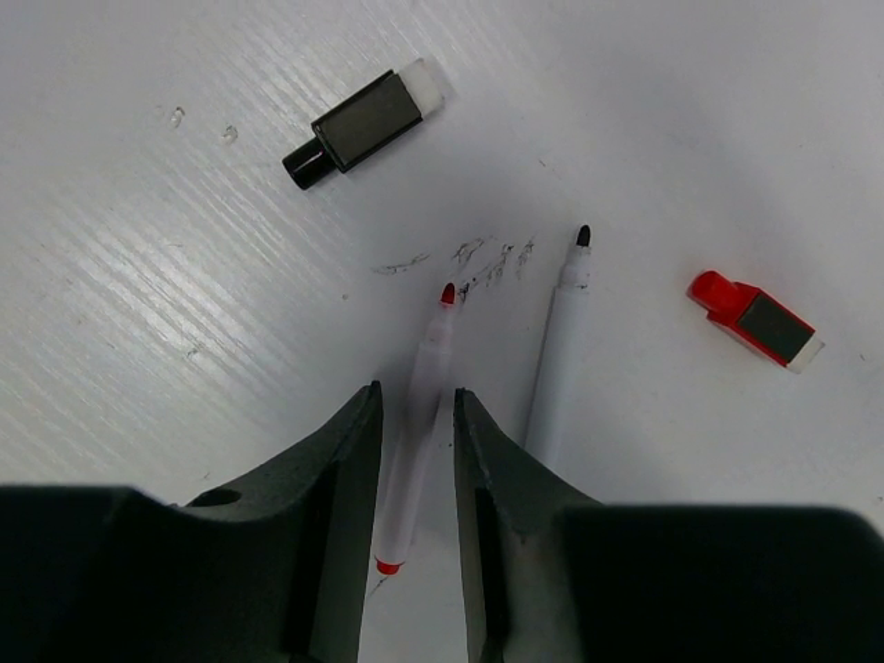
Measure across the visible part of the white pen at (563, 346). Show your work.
True size ≈ 1.1 cm
Edges: (544, 342), (582, 350)
Size in the image = √((582 − 544)² + (350 − 342)²) = 39 px
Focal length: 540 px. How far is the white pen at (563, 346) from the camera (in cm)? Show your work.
Distance = focal length × true size / size in the image = 540 × 1.1 / 39 = 15.2 cm
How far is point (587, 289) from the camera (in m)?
0.150
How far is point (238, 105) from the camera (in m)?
0.129
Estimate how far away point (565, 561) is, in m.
0.035
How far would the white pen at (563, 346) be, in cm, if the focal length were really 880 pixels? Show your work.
Distance = focal length × true size / size in the image = 880 × 1.1 / 39 = 24.8 cm
